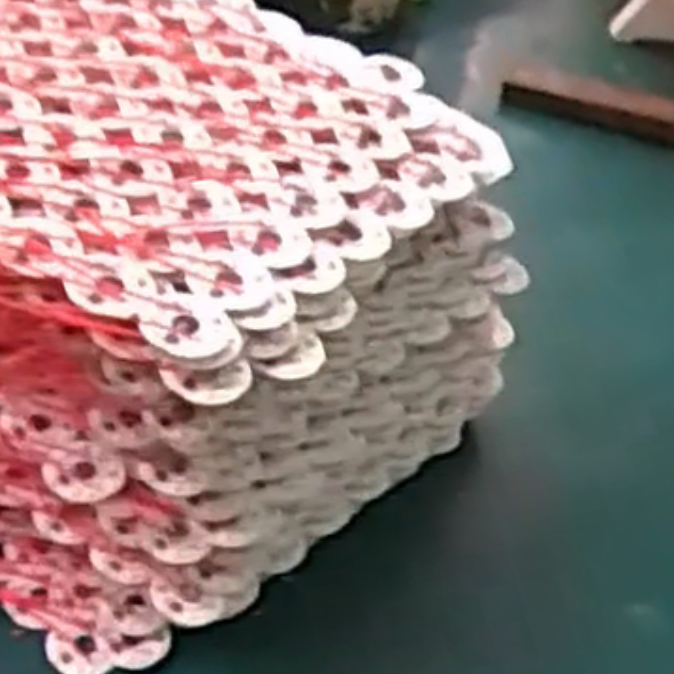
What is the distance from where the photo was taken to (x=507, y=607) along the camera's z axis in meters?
0.636

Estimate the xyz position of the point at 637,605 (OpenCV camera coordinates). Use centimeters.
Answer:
(14.0, 12.5, 65.4)

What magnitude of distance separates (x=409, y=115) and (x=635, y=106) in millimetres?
396

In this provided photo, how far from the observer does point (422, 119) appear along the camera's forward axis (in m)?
0.612

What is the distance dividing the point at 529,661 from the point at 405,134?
0.239 metres

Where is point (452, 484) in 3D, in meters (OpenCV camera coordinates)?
(0.057, 0.073, 0.681)

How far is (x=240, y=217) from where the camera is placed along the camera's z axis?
1.705 feet

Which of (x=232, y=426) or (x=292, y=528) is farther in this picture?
(x=292, y=528)

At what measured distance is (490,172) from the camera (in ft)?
1.972

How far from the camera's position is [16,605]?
585 millimetres

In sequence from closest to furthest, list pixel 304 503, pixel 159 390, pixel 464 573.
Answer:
pixel 159 390 < pixel 304 503 < pixel 464 573

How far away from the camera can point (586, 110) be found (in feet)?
3.139

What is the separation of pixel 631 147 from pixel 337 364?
0.457 m

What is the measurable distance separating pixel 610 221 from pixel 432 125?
12.45 inches

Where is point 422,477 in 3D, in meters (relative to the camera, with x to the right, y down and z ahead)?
(0.041, 0.068, 0.673)

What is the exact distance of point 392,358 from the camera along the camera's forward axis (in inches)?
23.49

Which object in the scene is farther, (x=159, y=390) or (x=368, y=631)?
(x=368, y=631)

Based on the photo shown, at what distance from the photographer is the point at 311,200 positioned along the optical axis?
54.1 centimetres

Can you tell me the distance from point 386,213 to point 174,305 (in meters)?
0.114

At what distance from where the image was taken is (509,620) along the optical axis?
24.86 inches

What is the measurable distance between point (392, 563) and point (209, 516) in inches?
5.12

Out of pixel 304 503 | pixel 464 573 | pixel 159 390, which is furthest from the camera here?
pixel 464 573

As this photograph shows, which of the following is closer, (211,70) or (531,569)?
(211,70)
